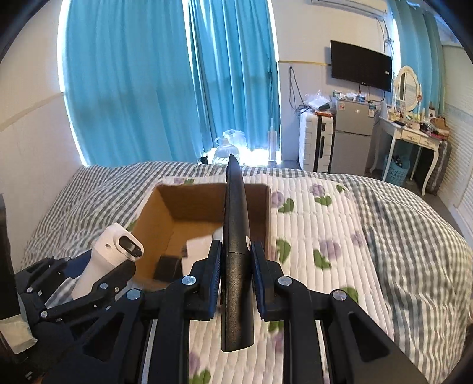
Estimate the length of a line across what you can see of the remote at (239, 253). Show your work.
True span: about 1.6 cm
Endpoints: (223, 253), (250, 253)
Apparent span = 250 - 223 = 27 px
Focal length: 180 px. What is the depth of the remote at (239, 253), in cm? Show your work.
Distance = focal length * true span / apparent span = 180 * 1.6 / 27 = 10.7 cm
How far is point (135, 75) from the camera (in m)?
0.958
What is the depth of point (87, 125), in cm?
75.3
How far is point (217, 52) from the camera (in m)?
1.580
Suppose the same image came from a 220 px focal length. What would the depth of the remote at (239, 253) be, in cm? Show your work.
Distance = focal length * true span / apparent span = 220 * 1.6 / 27 = 13.0 cm
